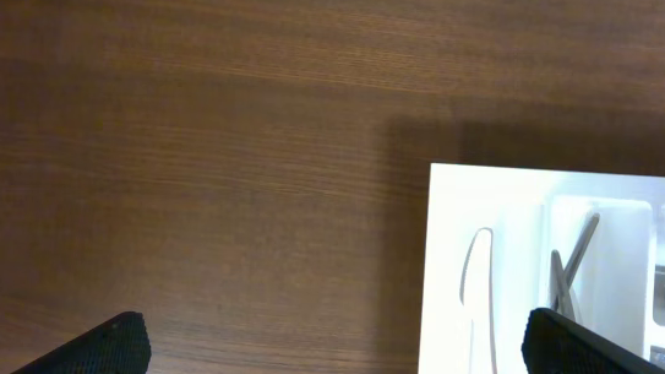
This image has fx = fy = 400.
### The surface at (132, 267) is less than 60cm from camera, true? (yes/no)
yes

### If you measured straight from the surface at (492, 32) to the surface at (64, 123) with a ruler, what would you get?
roughly 41.2cm

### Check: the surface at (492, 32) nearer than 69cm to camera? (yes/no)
yes

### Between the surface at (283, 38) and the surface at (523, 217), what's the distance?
27.3cm or so.

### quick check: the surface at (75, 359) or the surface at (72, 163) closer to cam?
Closer: the surface at (75, 359)

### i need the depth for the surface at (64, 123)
Estimated at 38.2cm.

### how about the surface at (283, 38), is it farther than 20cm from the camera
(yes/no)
yes

